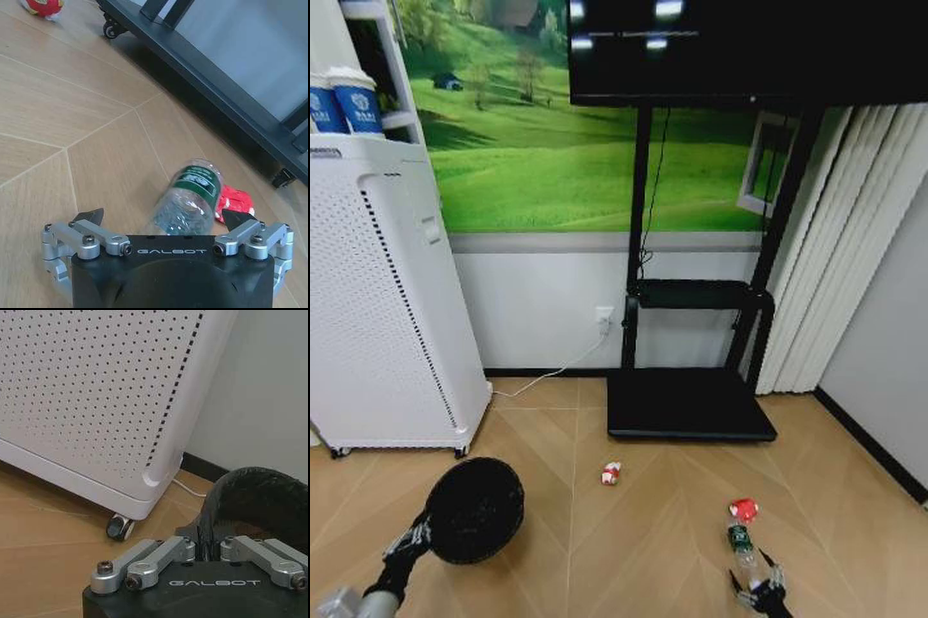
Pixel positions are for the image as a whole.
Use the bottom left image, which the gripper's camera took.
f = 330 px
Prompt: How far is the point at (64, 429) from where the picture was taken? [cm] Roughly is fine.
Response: 61 cm.

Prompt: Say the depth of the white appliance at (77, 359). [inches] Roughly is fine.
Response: 22 in.

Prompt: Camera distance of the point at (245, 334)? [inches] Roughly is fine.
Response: 36 in.

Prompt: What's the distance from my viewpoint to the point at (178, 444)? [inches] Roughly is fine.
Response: 26 in.

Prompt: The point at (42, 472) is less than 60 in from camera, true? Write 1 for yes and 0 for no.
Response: 1

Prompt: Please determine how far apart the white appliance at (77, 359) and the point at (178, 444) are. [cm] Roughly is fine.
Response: 24 cm.

